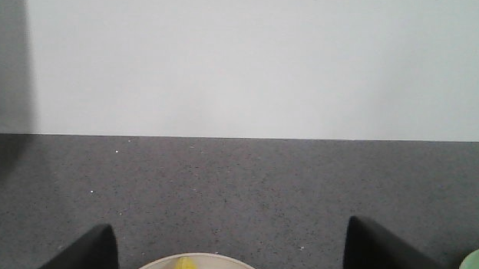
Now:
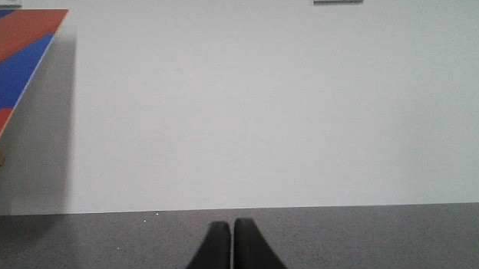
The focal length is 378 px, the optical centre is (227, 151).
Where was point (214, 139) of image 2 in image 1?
[188, 68]
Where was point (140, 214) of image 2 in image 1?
[112, 139]
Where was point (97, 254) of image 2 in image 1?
[72, 199]
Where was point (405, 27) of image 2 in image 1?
out of view
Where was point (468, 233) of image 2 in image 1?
[421, 185]
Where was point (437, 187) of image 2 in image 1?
[406, 123]
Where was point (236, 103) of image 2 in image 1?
[214, 30]
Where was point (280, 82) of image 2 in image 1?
[265, 8]
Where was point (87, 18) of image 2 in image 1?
out of view
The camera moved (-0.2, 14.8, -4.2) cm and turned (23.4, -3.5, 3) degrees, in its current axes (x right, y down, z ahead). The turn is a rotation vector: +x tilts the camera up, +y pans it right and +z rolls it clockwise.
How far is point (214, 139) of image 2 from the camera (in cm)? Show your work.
In image 1: (188, 68)
Lens distortion: small
Without the rotation = (188, 68) rotated by (-23.4, 3.5, -3) degrees = (211, 226)
Shift in y = 226 − 139 = 87 px
Pixels from centre = 226 − 151 = 75 px
Depth = (focal length × move down − pixels from centre × move ahead) ÷ shift = (378 × 14.8 − 75 × (-4.2)) ÷ 87 = (5594.4 − (-315)) ÷ 87 = 5909.4 ÷ 87 = 67.9 cm
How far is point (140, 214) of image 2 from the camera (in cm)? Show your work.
In image 1: (112, 139)
Lens distortion: small
Without the rotation = (112, 139) rotated by (-23.4, 3.5, -3) degrees = (133, 305)
Shift in y = 305 − 214 = 91 px
Pixels from centre = 305 − 151 = 154 px
Depth = (focal length × move down − pixels from centre × move ahead) ÷ shift = (378 × 14.8 − 154 × (-4.2)) ÷ 91 = (5594.4 − (-646.8)) ÷ 91 = 6241.2 ÷ 91 = 68.6 cm
